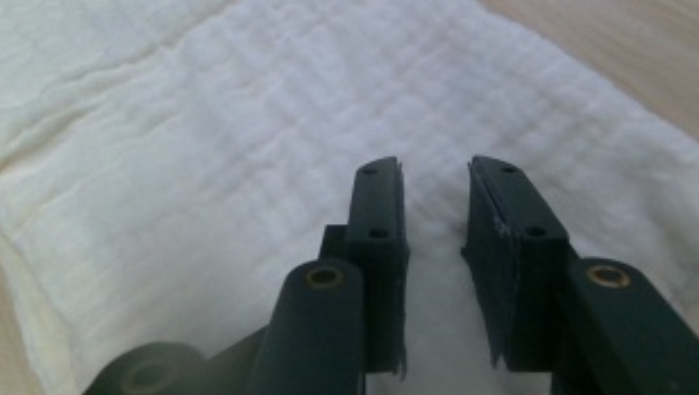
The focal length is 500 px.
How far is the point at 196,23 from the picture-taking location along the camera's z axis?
161 mm

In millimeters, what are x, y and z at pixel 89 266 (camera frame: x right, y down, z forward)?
(-55, 14, 110)

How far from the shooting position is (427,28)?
5.18 inches

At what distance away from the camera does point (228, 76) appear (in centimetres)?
14.1

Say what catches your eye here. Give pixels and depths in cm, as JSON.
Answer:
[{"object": "cloth", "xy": [255, 103], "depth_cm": 13.1}]

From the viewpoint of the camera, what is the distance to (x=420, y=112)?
11.4 cm

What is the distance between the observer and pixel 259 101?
0.429 ft

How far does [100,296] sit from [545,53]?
11.1 cm

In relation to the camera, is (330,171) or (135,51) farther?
(135,51)

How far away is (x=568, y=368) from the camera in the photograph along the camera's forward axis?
6.7 cm

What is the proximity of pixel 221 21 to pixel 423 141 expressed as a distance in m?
0.088

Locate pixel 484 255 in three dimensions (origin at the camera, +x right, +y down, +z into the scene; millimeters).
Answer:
(23, 10, 83)

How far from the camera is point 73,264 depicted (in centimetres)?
11.2

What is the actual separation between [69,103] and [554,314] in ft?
0.474

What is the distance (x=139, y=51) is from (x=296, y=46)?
0.054 m

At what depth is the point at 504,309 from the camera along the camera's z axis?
0.075m

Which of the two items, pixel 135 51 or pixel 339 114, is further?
pixel 135 51
